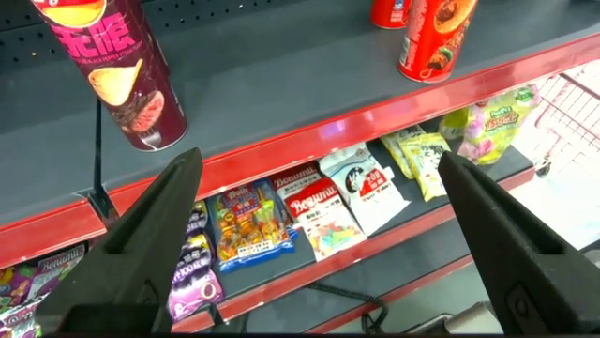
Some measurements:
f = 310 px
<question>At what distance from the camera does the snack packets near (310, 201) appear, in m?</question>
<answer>The depth is 0.712 meters.</answer>
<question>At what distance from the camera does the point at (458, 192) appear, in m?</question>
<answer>The depth is 0.116 meters.</answer>
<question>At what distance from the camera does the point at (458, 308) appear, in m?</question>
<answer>The depth is 1.076 meters.</answer>
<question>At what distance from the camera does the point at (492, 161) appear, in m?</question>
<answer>The depth is 0.815 meters.</answer>
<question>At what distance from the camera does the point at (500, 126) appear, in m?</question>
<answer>The depth is 0.744 meters.</answer>
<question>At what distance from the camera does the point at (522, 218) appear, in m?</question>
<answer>The depth is 0.091 meters.</answer>
